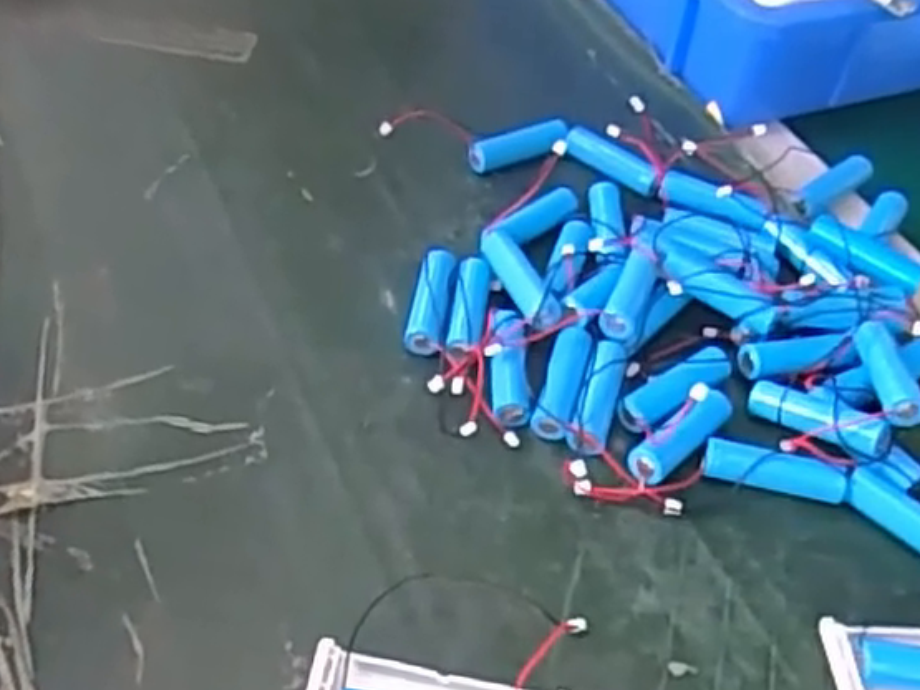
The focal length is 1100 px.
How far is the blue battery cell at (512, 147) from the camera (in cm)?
51.7
